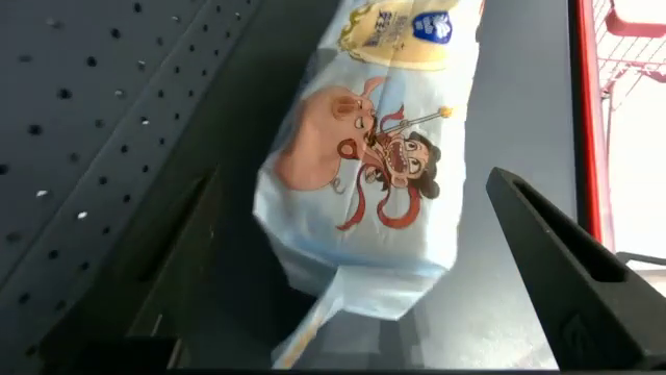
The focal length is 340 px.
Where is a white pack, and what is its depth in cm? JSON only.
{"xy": [359, 194], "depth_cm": 11.4}
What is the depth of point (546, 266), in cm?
9.3
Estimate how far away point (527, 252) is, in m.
0.103
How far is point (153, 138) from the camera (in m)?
0.268
